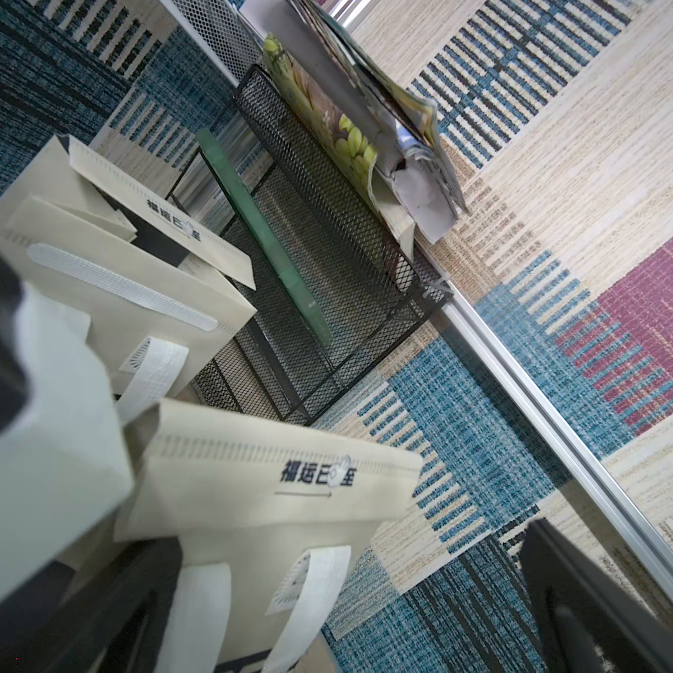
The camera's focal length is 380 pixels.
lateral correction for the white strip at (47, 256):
left
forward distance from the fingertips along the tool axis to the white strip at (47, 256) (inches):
3.6
